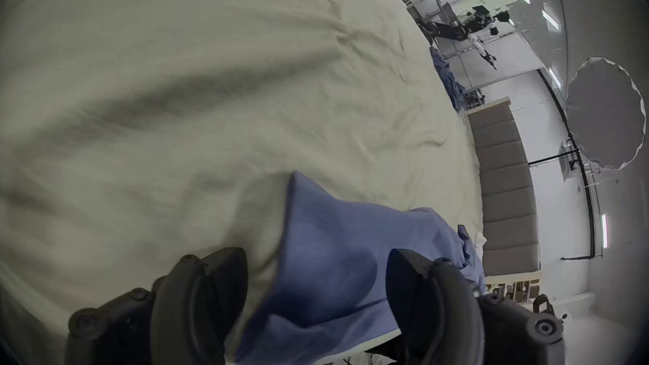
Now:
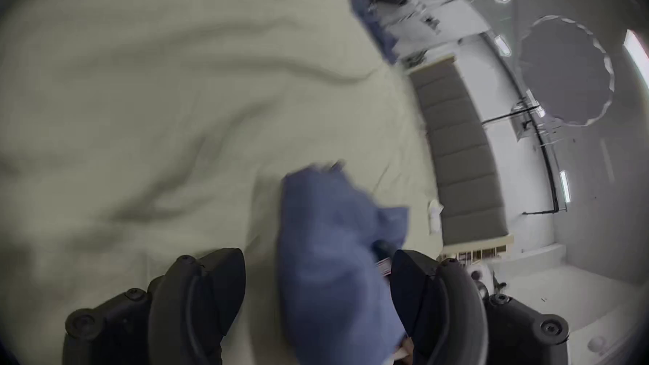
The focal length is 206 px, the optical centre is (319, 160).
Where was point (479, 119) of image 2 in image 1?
[526, 161]
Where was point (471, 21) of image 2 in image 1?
[526, 57]
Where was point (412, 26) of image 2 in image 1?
[471, 60]
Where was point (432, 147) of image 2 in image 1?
[483, 185]
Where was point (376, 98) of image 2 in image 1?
[450, 150]
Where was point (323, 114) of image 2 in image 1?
[432, 168]
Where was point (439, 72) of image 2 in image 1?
[494, 115]
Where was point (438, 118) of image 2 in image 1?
[491, 159]
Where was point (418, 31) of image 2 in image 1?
[476, 65]
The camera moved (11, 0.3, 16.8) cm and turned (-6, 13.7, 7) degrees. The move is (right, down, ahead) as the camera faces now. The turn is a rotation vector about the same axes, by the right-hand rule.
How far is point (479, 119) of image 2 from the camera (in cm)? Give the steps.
Match in image 1: (526, 161)
Lens distortion: too large to triangulate
Depth ~ 90.9 cm
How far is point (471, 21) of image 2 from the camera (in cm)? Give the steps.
Match in image 1: (526, 57)
Lens distortion: too large to triangulate
Depth ~ 197.3 cm
